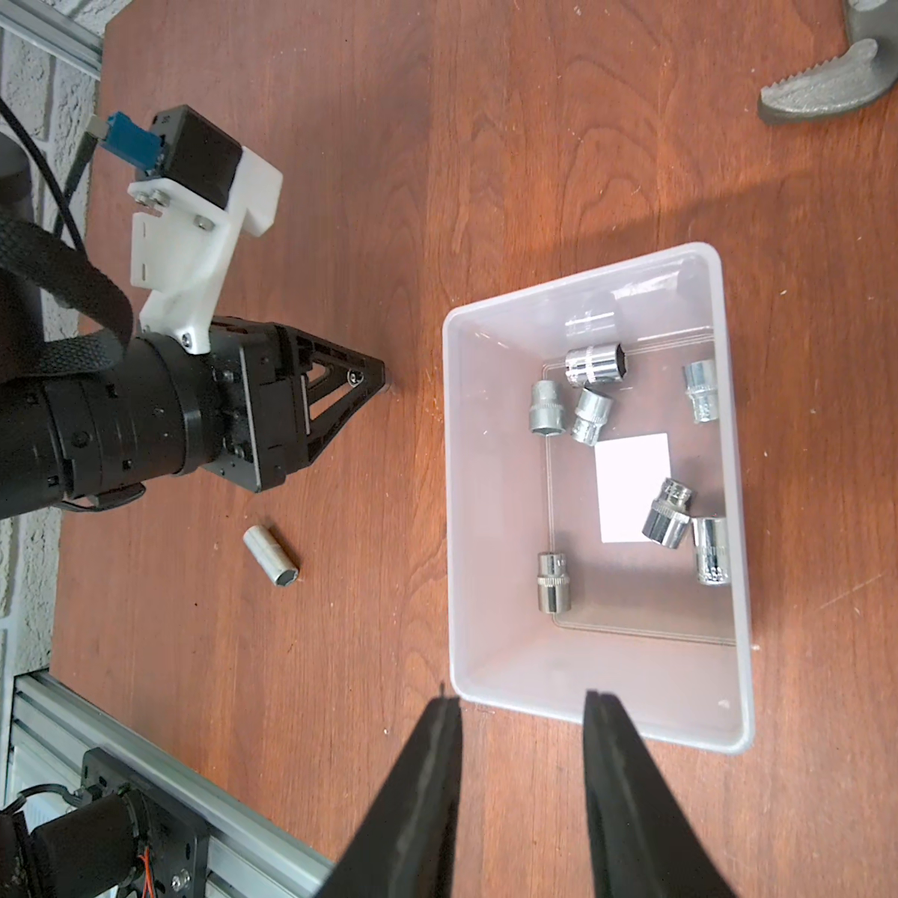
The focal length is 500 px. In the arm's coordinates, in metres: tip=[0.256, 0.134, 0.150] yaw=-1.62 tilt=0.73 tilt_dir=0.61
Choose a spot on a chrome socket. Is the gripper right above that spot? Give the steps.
Chrome socket: at (667, 521)
Going straight down, the gripper lands at: (688, 594)
Error right in the image: about -0.005 m
Error up in the image: about 0.030 m
Image right, in the arm's axes = (cos(yaw), sin(yaw)) = (cos(-1.62), sin(-1.62)) = (-0.049, -0.999)
Image up, in the arm's axes = (-sin(yaw), cos(yaw)) = (0.999, -0.049)
Move = error right * image right + error up * image up = -0.005 * (-0.049, -0.999) + 0.030 * (0.999, -0.049) = (0.030, 0.004) m
Target = tip + move = (0.256, 0.134) + (0.030, 0.004) = (0.286, 0.138) m
Length of the move = sqrt(0.030^2 + 0.004^2) = 0.030 m
Lined up (within 0.02 m)? 0.030 >= 0.02, so no
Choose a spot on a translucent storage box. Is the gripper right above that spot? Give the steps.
Translucent storage box: at (647, 640)
Going straight down, the gripper lands at: (688, 594)
Error right in the image: about -0.018 m
Error up in the image: about -0.021 m
Image right, in the arm's axes = (cos(yaw), sin(yaw)) = (cos(-1.62), sin(-1.62)) = (-0.049, -0.999)
Image up, in the arm's axes = (-sin(yaw), cos(yaw)) = (0.999, -0.049)
Move = error right * image right + error up * image up = -0.018 * (-0.049, -0.999) + (-0.021) * (0.999, -0.049) = (-0.020, 0.019) m
Target = tip + move = (0.256, 0.134) + (-0.020, 0.019) = (0.236, 0.153) m
Length of the move = sqrt((-0.020)^2 + 0.019^2) = 0.028 m
Lined up (within 0.02 m)? 0.028 >= 0.02, so no
